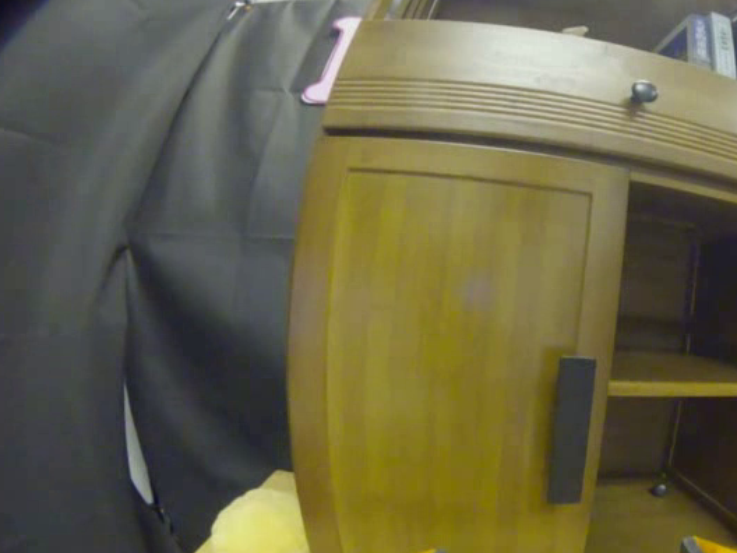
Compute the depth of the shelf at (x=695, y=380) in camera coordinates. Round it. 0.34 m
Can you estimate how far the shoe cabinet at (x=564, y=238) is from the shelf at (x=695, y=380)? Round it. 0.22 m
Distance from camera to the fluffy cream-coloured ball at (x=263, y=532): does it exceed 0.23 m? Yes
